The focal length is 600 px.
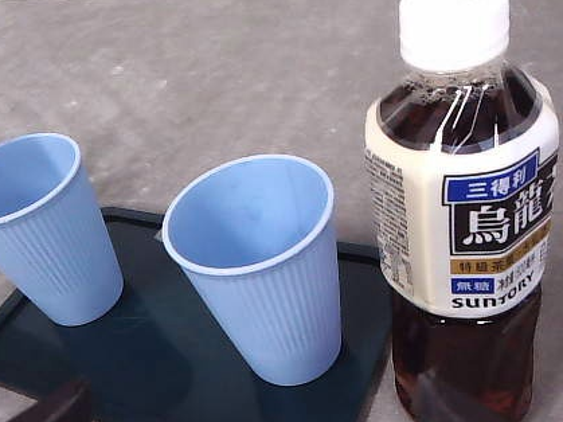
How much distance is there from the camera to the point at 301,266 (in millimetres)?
265

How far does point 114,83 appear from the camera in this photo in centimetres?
64.2

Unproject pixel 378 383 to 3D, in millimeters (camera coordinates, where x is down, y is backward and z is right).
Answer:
(93, -322, 52)

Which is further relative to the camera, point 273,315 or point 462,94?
point 273,315

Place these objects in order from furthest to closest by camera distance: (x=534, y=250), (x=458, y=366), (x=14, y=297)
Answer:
(x=14, y=297) → (x=458, y=366) → (x=534, y=250)

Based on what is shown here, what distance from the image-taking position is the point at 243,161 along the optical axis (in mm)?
314

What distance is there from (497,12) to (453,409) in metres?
0.118

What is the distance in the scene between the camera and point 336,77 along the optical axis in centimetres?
55.8

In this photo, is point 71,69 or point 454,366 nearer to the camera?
point 454,366

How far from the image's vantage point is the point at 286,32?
0.642 meters

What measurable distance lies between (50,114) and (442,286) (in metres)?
0.515

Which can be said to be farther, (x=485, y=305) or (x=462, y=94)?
(x=485, y=305)

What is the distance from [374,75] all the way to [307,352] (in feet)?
1.033

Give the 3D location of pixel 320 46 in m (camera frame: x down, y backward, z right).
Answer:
(-0.160, -0.607, 0.038)

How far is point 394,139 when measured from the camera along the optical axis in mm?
197

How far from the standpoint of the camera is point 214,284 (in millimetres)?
264

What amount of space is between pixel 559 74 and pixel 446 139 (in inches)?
13.94

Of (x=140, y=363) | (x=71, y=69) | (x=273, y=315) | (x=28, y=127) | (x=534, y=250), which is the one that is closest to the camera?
(x=534, y=250)

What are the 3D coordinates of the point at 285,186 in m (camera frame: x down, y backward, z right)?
(-0.013, -0.313, 0.002)

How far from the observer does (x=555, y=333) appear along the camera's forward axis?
32.3 centimetres

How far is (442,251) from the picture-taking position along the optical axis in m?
0.207

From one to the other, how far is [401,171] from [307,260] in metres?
0.082

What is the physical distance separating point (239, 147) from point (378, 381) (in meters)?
0.253
